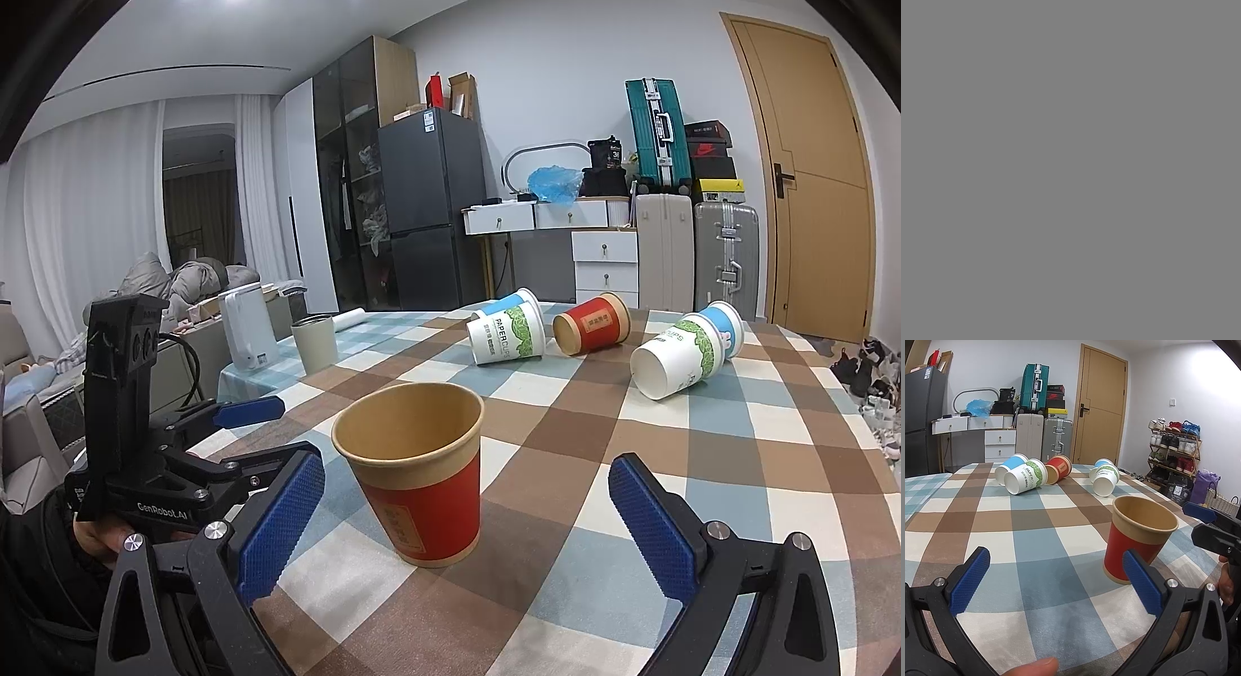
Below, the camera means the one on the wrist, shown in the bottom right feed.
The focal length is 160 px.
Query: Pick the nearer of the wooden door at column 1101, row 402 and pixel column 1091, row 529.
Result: Pixel column 1091, row 529
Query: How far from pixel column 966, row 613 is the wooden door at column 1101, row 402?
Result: 2834 millimetres
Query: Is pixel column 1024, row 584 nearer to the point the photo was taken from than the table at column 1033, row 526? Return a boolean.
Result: True
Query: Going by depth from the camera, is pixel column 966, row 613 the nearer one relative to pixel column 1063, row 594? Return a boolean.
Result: True
